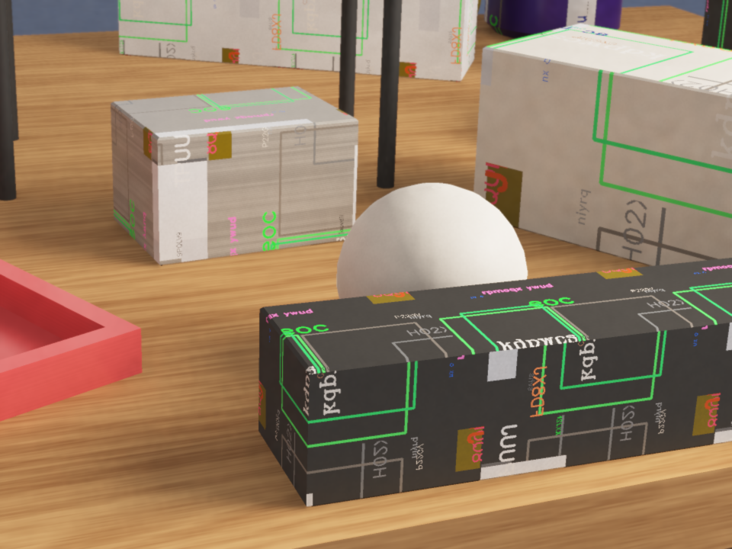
Comparing the box @ [232, 173] and the spot at pixel [386, 130], the smaller distance from the camera belongs to the box @ [232, 173].
From the camera's viewpoint, the closer of the spot at pixel [505, 273] and the spot at pixel [514, 6] is the spot at pixel [505, 273].
Of the spot at pixel [467, 130] and the spot at pixel [514, 209], the more remote from the camera is the spot at pixel [467, 130].
